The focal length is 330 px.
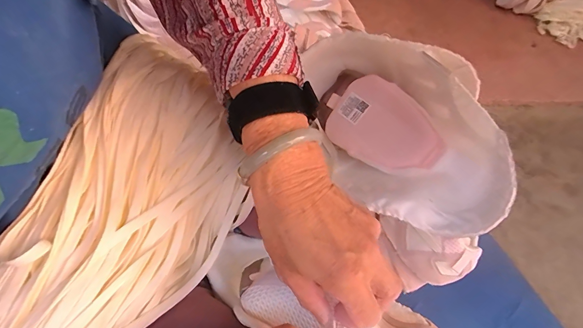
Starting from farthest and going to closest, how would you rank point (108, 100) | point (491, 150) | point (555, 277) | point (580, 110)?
point (580, 110)
point (555, 277)
point (108, 100)
point (491, 150)

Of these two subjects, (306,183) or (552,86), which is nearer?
(306,183)

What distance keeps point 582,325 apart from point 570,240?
0.570 ft

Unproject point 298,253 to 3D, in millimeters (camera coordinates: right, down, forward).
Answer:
(4, 57, 210)

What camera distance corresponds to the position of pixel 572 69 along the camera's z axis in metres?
0.92

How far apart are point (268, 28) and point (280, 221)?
125mm

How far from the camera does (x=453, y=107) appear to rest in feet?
0.84

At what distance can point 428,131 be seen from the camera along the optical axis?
0.29m

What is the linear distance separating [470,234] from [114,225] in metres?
0.27

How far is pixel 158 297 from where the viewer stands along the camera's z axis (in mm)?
264

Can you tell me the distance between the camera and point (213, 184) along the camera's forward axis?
0.30m

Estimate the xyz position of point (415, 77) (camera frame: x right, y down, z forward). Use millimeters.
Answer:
(109, -76, 290)

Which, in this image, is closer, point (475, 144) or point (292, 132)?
point (292, 132)

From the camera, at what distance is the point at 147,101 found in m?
0.29

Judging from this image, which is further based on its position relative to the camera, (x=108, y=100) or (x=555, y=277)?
(x=555, y=277)

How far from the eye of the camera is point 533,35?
1055 mm

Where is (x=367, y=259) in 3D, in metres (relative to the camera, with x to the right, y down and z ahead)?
(0.048, 0.060, 0.209)

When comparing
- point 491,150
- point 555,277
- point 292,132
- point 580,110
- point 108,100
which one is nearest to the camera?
point 292,132

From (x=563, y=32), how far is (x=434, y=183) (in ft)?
3.78

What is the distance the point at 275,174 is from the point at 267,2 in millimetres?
115

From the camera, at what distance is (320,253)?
205 mm

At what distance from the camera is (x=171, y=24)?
0.27 metres
